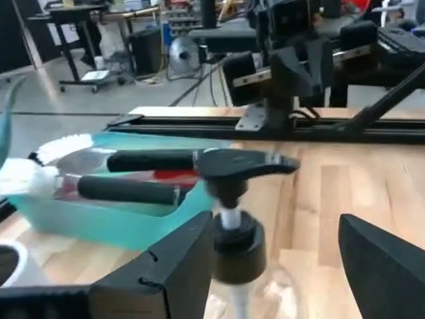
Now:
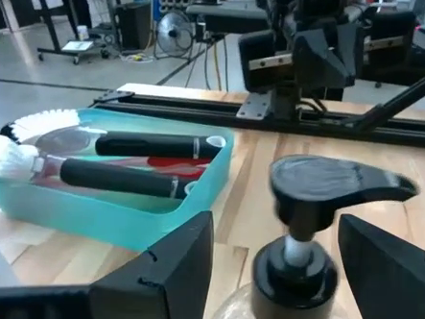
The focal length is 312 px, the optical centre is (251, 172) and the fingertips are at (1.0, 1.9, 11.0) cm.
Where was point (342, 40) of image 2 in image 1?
[311, 55]
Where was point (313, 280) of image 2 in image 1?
[245, 236]
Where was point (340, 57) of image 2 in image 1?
[308, 69]
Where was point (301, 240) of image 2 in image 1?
[231, 207]
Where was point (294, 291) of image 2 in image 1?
[234, 247]
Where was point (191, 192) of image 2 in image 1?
[188, 196]
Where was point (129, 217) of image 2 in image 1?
[137, 223]
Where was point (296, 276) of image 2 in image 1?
[234, 235]
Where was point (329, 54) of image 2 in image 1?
[299, 67]
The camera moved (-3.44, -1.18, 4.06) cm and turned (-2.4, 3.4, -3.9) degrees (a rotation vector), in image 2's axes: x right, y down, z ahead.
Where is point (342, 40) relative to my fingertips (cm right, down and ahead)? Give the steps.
Match in image 1: (311, 55)
Lens distortion: small
Corrected for the turn = (311, 55) rotated by (2.4, -3.4, 3.9) degrees = (301, 45)
Parallax in x = 301 - 342 = -41 px
Pixels from centre = 301 - 251 = 50 px
Depth = (focal length * move right - pixels from centre * move ahead) / parallax = (312 * (-3.44) - 50 * 4.06) / (-41) = (-1073.28 - 203) / (-41) = -1276.28 / (-41) = 31.1 cm
Right of the camera ≈ 9.2 cm
Down from the camera ≈ -13.2 cm
From the fingertips = (right, down, depth) - fingertips = (9.2, -13.2, 31.1) - (1.0, 1.9, 11.0) = (8.2, -15.1, 20.1) cm
Is that point where the fingertips would close? no
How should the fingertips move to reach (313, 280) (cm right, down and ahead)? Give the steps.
Match in image 1: (245, 236)
Lens distortion: small
Corrected for the turn = (245, 236) rotated by (2.4, -3.4, 3.9) degrees = (223, 222)
Parallax in x = 223 - 313 = -90 px
Pixels from centre = 223 - 251 = -28 px
Depth = (focal length * move right - pixels from centre * move ahead) / parallax = (312 * (-3.44) - (-28) * 4.06) / (-90) = (-1073.28 - (-113.68)) / (-90) = -959.6 / (-90) = 10.7 cm
Right of the camera = (x - centre x) * depth / focal length = (313 - 251) * 10.7 / 312 = 2.1 cm
Down from the camera = (y - centre y) * depth / focal length = (280 - 172) * 10.7 / 312 = 3.7 cm
From the fingertips = (right, down, depth) - fingertips = (2.1, 3.7, 10.7) - (1.0, 1.9, 11.0) = (1.1, 1.8, -0.3) cm
Is that point where the fingertips would close? maybe
